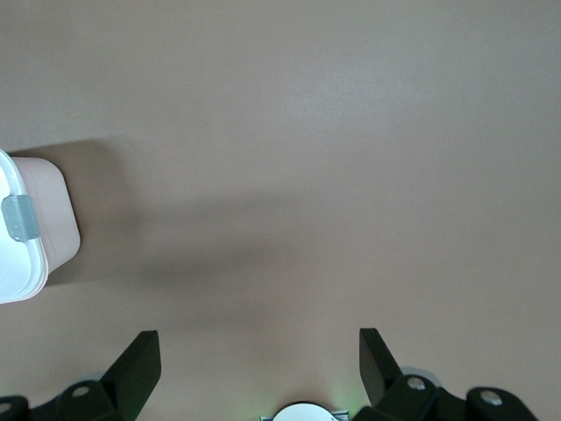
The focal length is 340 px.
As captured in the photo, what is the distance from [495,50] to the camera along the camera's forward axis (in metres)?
0.552

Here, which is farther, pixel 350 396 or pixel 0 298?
pixel 350 396

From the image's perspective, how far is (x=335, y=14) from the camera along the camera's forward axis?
0.548 meters

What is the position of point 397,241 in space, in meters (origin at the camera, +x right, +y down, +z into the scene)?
(0.213, 0.055, 0.627)

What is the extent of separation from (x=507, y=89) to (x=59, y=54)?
762 mm

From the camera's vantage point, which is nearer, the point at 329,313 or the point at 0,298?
the point at 0,298

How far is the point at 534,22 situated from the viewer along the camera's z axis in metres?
0.542

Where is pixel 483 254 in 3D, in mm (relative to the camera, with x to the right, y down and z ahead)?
(374, 80, 626)

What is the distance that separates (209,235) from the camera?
0.636 meters

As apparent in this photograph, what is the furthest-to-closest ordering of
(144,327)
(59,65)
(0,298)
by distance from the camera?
1. (144,327)
2. (59,65)
3. (0,298)

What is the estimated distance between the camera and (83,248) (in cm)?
64.7

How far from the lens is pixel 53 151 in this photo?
609mm

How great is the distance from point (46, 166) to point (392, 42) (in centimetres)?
61.4

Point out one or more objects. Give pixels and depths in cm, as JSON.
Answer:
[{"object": "box", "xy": [53, 211], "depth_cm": 54.8}]

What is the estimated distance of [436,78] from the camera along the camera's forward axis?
1.853 ft

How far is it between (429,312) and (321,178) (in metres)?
0.337

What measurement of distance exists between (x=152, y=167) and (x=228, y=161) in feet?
0.458

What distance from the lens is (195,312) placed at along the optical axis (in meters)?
0.670
